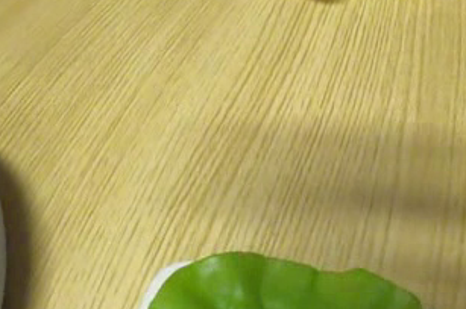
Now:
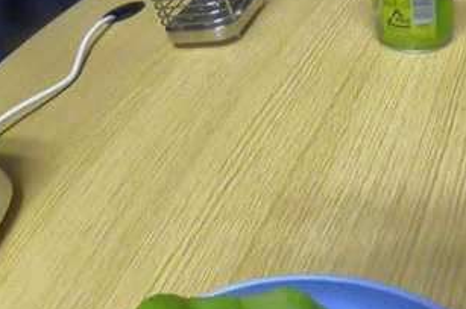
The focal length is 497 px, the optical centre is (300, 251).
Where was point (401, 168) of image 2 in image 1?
[31, 47]
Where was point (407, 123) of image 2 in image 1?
[58, 12]
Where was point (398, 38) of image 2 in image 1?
out of view
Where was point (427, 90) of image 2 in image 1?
out of view
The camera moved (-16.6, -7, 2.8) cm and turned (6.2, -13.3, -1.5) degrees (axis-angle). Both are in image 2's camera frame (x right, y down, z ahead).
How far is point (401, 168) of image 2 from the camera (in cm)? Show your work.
Match in image 1: (31, 47)
Lens distortion: too large to triangulate
Depth ≈ 28.8 cm
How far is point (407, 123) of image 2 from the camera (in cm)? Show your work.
Match in image 1: (58, 12)
Lens distortion: too large to triangulate
Depth ≈ 31.1 cm
